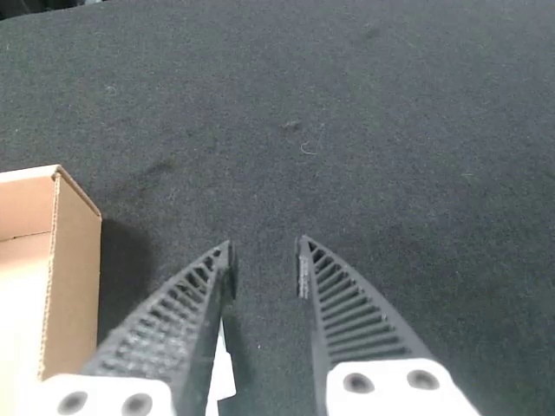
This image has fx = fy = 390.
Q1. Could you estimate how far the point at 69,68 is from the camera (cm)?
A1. 29.4 centimeters.

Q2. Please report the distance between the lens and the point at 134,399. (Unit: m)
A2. 0.074 meters.

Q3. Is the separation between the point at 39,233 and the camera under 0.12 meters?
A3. Nope.

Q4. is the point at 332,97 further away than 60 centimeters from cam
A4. Nope.

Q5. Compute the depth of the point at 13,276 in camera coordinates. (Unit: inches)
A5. 8.3 inches.

